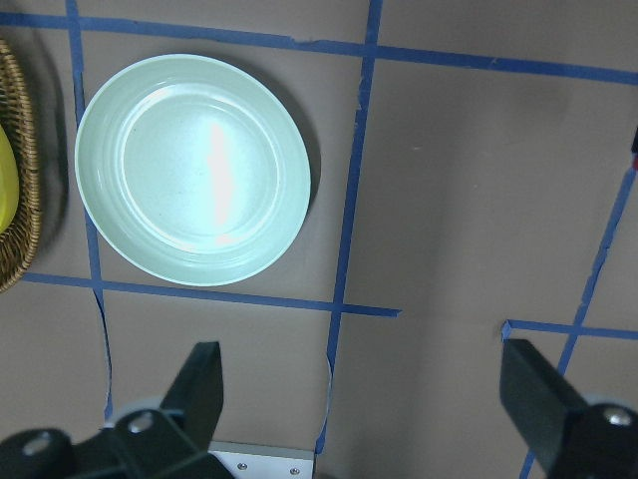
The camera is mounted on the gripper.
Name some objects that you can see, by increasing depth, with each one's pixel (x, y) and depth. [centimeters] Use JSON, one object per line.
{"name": "yellow fruit", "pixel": [9, 183], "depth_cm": 38.5}
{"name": "light green plate", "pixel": [188, 167], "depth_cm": 40.2}
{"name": "brown wicker basket", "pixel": [19, 242], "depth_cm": 41.5}

